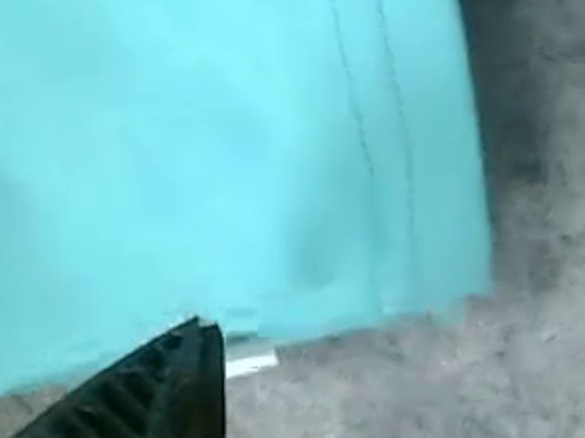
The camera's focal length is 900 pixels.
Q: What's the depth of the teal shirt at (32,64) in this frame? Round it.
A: 16 centimetres
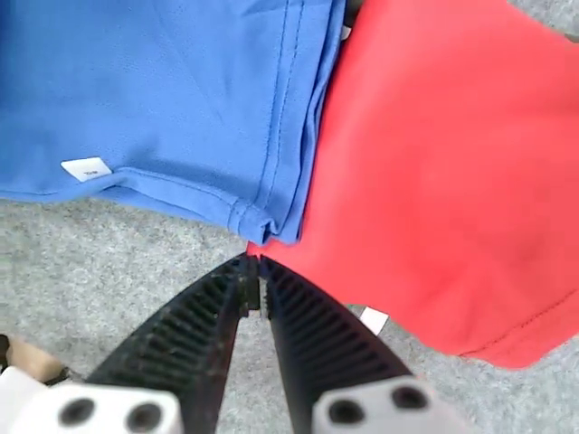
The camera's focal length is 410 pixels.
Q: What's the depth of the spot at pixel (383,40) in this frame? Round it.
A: 16 centimetres
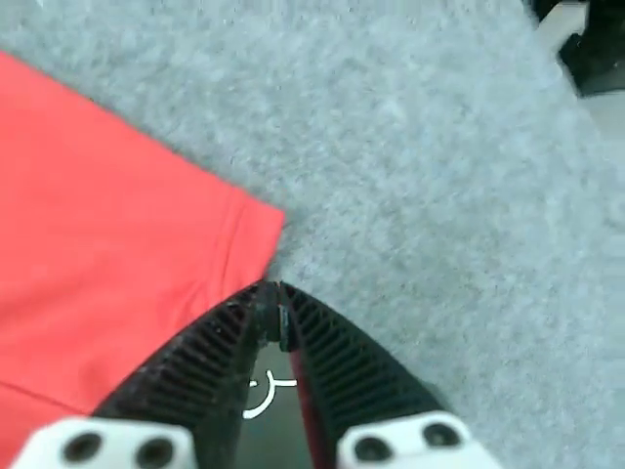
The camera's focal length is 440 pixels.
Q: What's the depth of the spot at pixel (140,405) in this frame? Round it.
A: 8 centimetres
